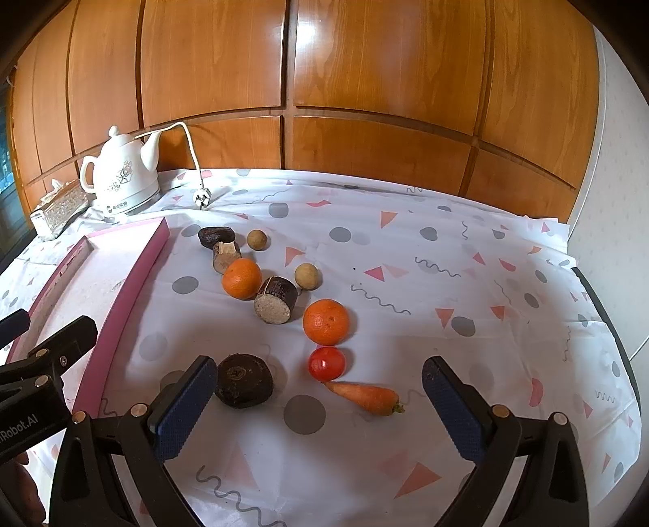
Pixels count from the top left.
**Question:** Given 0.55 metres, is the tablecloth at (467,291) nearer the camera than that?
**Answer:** yep

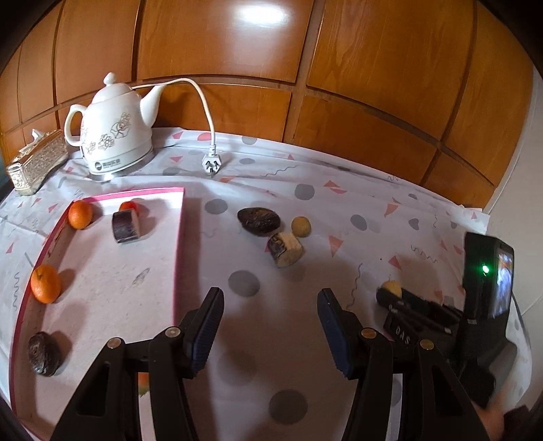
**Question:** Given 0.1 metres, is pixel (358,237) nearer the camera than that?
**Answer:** nope

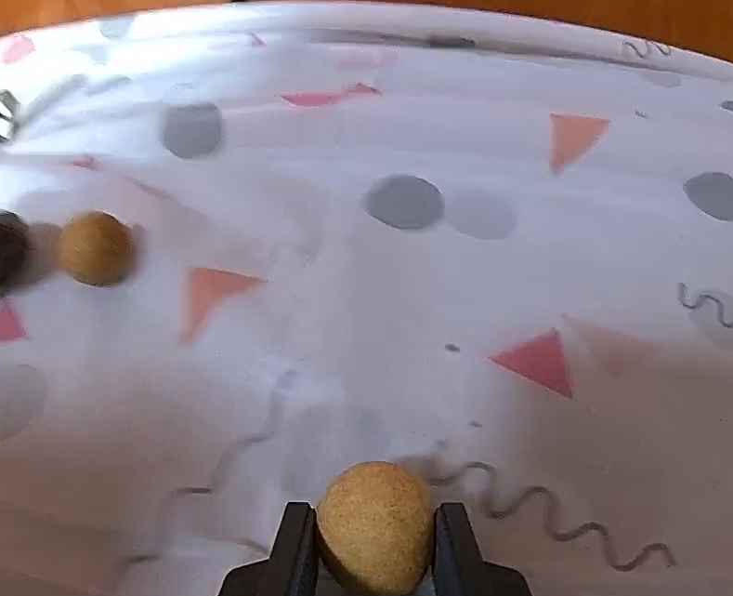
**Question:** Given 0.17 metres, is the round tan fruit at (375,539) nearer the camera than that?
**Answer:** yep

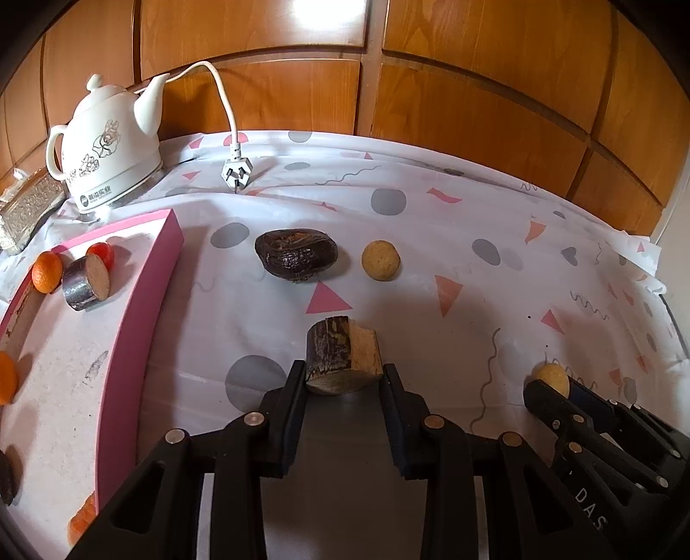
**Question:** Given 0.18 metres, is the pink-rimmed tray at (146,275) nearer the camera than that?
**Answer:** yep

